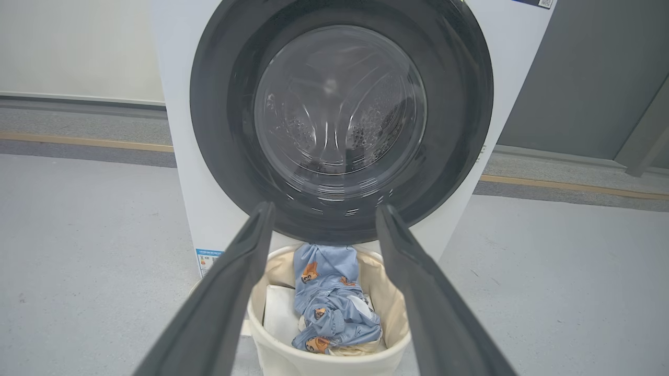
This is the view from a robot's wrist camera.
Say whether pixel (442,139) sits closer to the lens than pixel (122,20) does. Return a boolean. true
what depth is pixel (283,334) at 48.8 centimeters
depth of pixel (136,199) 98.0 centimeters
